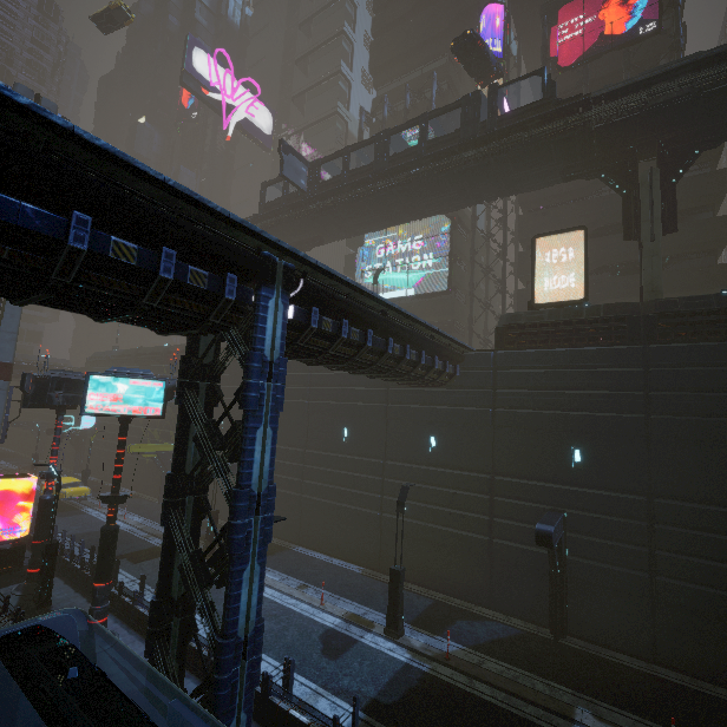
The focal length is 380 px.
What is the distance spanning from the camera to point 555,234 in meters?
19.3

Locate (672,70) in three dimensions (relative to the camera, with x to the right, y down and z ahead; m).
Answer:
(13.31, -12.63, 16.36)

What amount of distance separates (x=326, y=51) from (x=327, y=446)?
57.4 meters

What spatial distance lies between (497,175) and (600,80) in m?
15.6

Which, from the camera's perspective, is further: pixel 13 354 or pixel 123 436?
pixel 13 354

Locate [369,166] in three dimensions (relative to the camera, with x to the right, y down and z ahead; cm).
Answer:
(45, -1327, 2572)

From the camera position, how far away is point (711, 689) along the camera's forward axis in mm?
12482

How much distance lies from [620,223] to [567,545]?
23041mm

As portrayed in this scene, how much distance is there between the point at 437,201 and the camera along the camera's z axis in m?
25.9

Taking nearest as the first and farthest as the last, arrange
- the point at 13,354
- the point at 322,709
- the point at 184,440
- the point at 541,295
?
the point at 184,440
the point at 322,709
the point at 13,354
the point at 541,295

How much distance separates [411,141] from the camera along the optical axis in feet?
114

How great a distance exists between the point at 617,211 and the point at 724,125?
8.18 metres

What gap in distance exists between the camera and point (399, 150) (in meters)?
27.9

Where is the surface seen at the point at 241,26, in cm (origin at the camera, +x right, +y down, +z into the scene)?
(-2269, -6262, 7123)

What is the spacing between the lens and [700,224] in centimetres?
2327

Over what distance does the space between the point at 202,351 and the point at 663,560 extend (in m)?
17.7

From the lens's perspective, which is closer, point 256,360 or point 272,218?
point 256,360

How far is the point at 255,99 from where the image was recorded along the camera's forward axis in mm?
53721

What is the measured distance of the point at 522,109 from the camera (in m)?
20.3

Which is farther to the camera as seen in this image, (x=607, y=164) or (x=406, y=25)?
(x=406, y=25)

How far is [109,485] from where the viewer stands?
1458 inches

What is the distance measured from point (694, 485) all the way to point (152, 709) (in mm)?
18391

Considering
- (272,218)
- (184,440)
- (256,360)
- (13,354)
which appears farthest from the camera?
(272,218)
